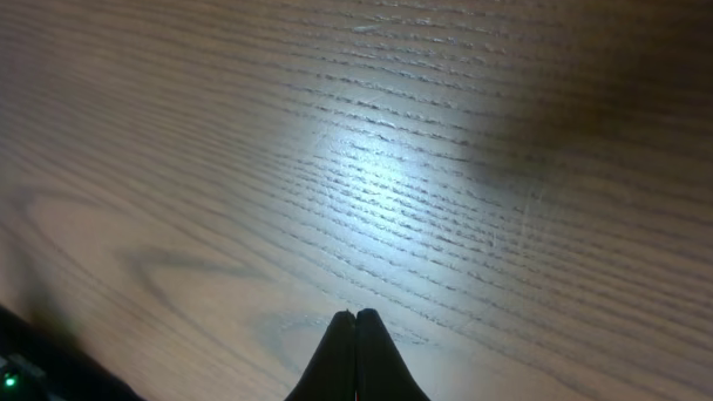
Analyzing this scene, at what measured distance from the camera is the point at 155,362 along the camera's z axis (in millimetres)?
277

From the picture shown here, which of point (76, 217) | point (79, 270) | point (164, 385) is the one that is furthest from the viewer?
point (164, 385)

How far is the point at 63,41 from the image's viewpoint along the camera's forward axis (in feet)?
0.55

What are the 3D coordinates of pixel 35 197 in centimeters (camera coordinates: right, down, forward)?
(-21.1, -0.2, 24.4)

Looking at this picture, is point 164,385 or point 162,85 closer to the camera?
point 162,85

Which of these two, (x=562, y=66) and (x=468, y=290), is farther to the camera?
(x=468, y=290)

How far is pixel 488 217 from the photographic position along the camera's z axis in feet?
0.40

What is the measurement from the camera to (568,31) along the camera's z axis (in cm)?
9.3

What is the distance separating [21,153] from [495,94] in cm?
27.2

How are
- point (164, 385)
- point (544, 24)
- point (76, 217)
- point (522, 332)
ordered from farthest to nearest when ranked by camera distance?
1. point (164, 385)
2. point (76, 217)
3. point (522, 332)
4. point (544, 24)

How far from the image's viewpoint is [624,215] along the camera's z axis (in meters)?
0.11

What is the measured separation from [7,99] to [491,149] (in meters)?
0.26

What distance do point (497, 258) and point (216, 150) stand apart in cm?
11.8

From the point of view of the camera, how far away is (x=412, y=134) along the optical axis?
0.12 meters

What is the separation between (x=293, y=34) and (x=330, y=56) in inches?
0.57

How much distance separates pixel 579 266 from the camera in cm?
11.8

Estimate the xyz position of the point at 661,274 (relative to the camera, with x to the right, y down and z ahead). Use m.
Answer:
(0.087, 0.021, 0.109)

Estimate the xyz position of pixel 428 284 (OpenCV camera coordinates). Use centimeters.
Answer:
(2.7, 3.2, 14.4)

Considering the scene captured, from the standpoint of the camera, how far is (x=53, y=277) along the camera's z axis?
288 mm

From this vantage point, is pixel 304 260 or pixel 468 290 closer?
pixel 468 290

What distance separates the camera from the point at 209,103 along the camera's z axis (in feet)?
0.49

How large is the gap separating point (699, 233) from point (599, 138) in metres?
0.04

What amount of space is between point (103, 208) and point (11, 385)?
0.25 m
